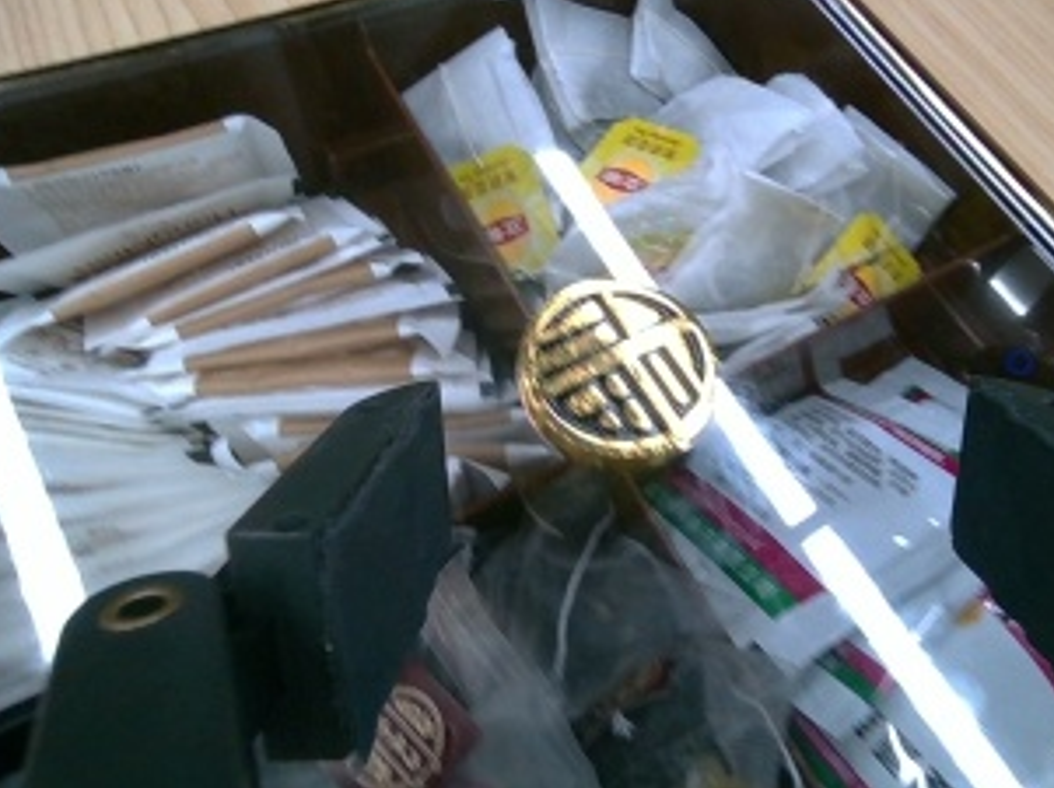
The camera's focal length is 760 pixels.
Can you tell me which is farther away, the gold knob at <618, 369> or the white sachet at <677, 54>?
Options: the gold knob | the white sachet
the white sachet
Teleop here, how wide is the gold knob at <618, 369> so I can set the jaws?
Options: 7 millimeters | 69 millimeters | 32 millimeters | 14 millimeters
32 millimeters
